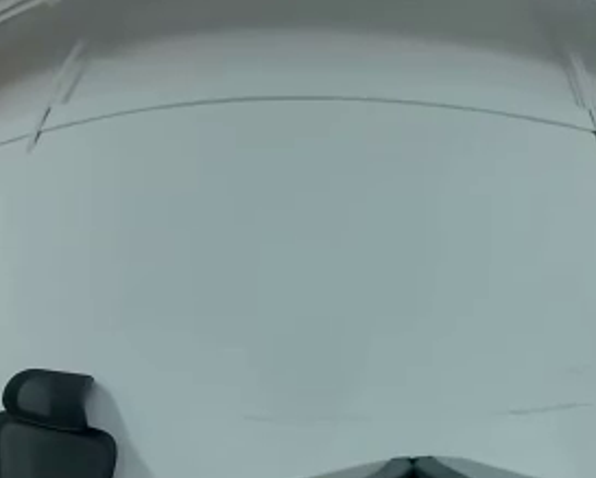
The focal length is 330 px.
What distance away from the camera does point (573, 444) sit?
63.3 cm

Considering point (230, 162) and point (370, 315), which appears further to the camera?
point (230, 162)

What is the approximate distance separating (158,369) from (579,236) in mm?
1507

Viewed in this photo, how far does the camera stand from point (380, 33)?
149.6 cm

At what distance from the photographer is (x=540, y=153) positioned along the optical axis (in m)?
1.088

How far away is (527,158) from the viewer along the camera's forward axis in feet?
3.561

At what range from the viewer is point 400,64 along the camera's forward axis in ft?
4.524

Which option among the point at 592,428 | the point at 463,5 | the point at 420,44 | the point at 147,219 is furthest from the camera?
the point at 463,5

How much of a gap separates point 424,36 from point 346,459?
1832 millimetres

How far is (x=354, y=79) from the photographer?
1357mm

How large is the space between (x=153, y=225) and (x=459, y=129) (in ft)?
3.851

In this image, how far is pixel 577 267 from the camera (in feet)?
2.852

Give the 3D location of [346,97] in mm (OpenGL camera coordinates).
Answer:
(169, 576, -1313)

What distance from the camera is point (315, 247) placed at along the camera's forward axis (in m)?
1.051

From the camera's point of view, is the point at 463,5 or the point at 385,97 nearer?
the point at 385,97

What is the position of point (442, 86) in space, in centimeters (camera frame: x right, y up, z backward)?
(57.5, 68.5, -129.6)

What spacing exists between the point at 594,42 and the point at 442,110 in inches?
56.71

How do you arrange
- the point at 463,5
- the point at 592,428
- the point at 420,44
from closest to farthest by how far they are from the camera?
1. the point at 592,428
2. the point at 420,44
3. the point at 463,5

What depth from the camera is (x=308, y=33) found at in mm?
1541

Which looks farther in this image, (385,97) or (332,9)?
(332,9)

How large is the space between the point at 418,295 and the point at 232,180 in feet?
2.452

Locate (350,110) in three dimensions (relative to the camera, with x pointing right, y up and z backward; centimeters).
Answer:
(18.4, 50.8, -127.7)

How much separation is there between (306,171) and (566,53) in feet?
5.373
